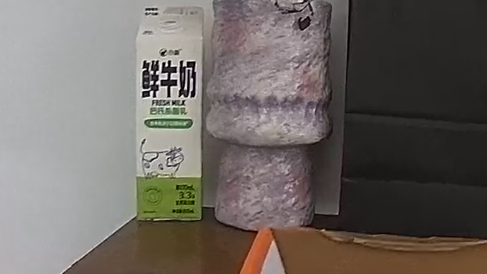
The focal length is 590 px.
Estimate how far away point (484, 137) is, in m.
0.564
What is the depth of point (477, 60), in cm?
55.5
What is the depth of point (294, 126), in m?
0.582
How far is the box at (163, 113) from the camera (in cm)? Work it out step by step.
Actual span ≈ 7.1 cm
Opposite edges: (136, 113), (201, 114)
Apparent span = √((201 - 136)² + (114 - 113)²) = 65 px
Depth = focal length · actual span / apparent span = 590 · 7.1 / 65 = 64.4 cm
